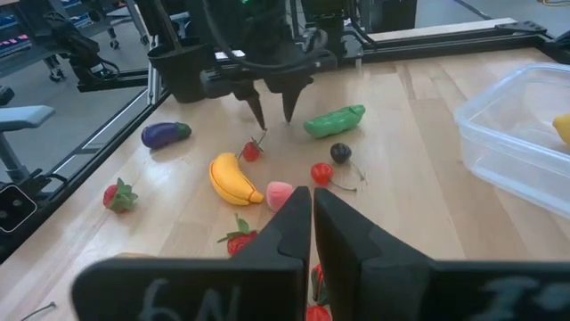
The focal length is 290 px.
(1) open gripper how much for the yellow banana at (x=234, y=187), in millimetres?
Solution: Approximately 34 millimetres.
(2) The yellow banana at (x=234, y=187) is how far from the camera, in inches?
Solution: Approximately 12.5 inches.
